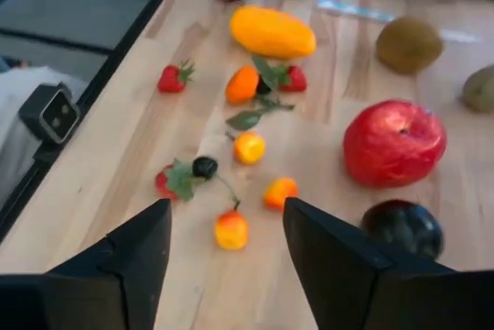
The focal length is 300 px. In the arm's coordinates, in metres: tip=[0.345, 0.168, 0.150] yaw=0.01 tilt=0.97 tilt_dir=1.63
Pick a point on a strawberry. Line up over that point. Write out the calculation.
Strawberry: pixel (176, 76)
Spot straight below the gripper: (232, 299)
Offset right in the image: about -0.054 m
Offset up in the image: about 0.231 m
Image right, in the arm's axes = (cos(yaw), sin(yaw)) = (cos(0.01), sin(0.01)) = (1.000, 0.010)
Image up, in the arm's axes = (-sin(yaw), cos(yaw)) = (-0.010, 1.000)
Move = offset right * image right + offset up * image up = -0.054 * (1.000, 0.010) + 0.231 * (-0.010, 1.000) = (-0.056, 0.230) m
New position = tip + move = (0.345, 0.168) + (-0.056, 0.230) = (0.289, 0.398) m
Length of the move = sqrt((-0.056)^2 + 0.230^2) = 0.237 m
Lined up before moving (within 0.02 m)? 0.237 >= 0.02, so no
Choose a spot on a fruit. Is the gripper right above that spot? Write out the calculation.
Fruit: pixel (395, 141)
Spot straight below the gripper: (232, 299)
Offset right in the image: about 0.136 m
Offset up in the image: about 0.105 m
Image right, in the arm's axes = (cos(yaw), sin(yaw)) = (cos(0.01), sin(0.01)) = (1.000, 0.010)
Image up, in the arm's axes = (-sin(yaw), cos(yaw)) = (-0.010, 1.000)
Move = offset right * image right + offset up * image up = 0.136 * (1.000, 0.010) + 0.105 * (-0.010, 1.000) = (0.135, 0.106) m
New position = tip + move = (0.345, 0.168) + (0.135, 0.106) = (0.480, 0.274) m
Length of the move = sqrt(0.135^2 + 0.106^2) = 0.172 m
Lined up (within 0.02 m)? 0.172 >= 0.02, so no
